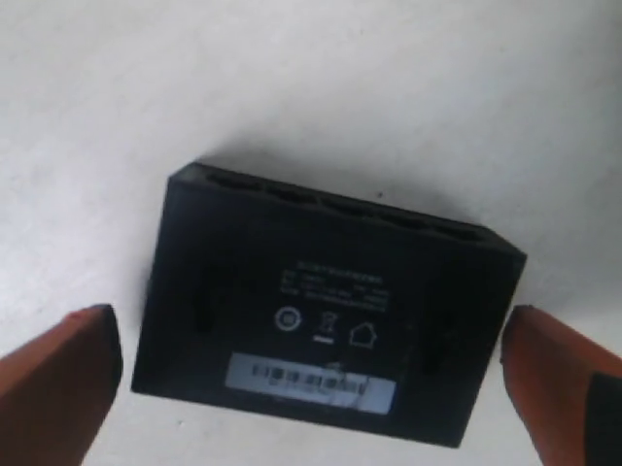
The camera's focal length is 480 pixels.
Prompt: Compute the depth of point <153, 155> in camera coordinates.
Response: 12.3 cm

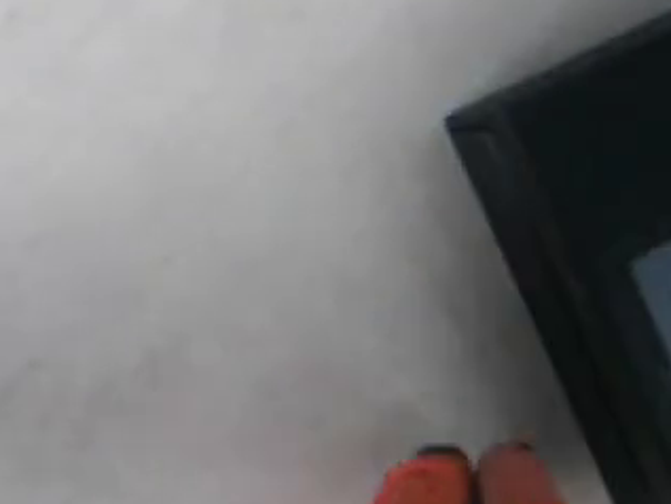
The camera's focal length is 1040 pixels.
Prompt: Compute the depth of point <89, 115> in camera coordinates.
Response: 12.5 cm

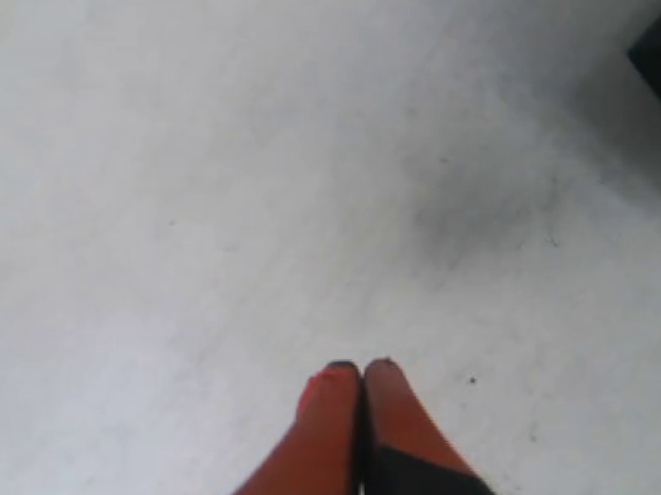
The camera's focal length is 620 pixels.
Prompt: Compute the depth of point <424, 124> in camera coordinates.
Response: 16.4 cm

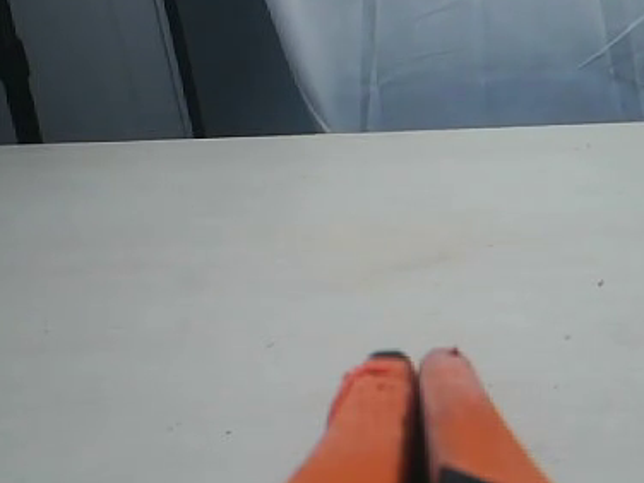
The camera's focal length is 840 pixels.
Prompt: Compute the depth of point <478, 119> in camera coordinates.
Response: 78.6 cm

